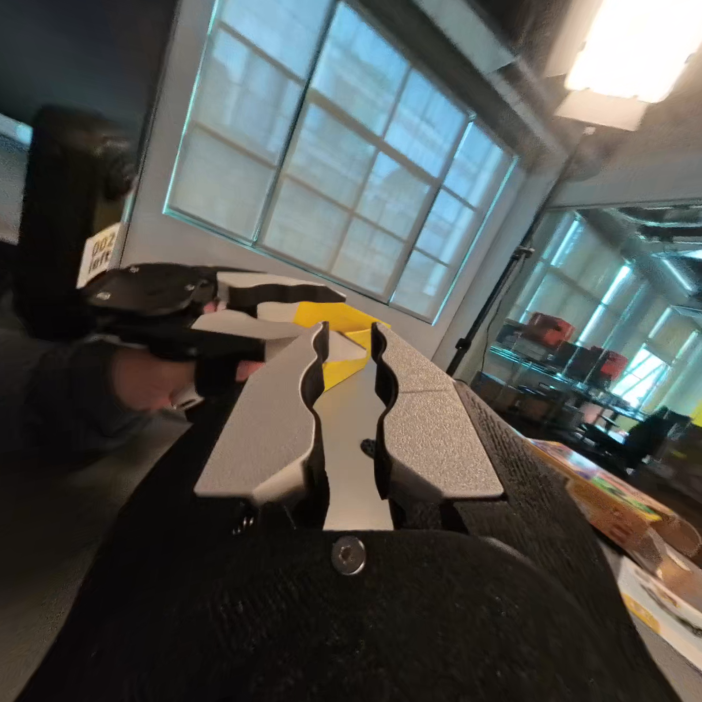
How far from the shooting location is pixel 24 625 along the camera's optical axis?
0.110 metres

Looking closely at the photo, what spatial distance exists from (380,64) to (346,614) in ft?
11.596

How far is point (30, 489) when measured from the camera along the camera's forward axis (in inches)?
6.03

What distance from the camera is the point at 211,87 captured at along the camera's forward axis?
219.9cm

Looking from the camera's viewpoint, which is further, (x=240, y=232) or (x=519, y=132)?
(x=519, y=132)

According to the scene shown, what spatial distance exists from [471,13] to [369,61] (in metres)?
0.959

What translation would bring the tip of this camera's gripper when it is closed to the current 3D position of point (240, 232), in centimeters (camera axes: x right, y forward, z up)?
(-97.3, 244.7, 103.1)

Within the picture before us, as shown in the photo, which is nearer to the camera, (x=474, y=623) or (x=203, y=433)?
(x=474, y=623)

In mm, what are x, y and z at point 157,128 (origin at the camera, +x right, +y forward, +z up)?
(-1397, 2122, 1605)

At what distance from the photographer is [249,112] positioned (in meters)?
2.330

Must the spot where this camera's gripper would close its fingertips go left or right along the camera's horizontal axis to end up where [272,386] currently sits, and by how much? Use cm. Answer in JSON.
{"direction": "left", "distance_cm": 2.5}

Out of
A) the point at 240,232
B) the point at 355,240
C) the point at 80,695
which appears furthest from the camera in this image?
the point at 355,240

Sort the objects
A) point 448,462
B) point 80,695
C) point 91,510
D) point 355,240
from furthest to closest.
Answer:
point 355,240 → point 91,510 → point 448,462 → point 80,695

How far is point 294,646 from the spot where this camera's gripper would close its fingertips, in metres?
0.125

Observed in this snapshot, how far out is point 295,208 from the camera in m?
2.691

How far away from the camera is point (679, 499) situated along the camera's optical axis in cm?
192.9

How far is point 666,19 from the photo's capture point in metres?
0.597

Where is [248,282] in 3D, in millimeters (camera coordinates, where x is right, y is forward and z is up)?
(-76, 217, 51)

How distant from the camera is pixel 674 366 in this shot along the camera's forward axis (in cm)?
461.5

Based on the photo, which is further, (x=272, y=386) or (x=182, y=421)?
(x=182, y=421)

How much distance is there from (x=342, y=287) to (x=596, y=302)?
4325mm

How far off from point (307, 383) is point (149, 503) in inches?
1.98

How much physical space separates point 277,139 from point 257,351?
2952mm

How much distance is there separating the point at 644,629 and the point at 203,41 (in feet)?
10.728

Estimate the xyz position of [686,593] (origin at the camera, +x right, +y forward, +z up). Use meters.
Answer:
(0.364, 0.320, -0.264)

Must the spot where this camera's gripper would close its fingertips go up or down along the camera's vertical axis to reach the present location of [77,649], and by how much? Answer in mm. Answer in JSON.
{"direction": "down", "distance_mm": 58}

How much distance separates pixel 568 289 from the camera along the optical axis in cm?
434.6
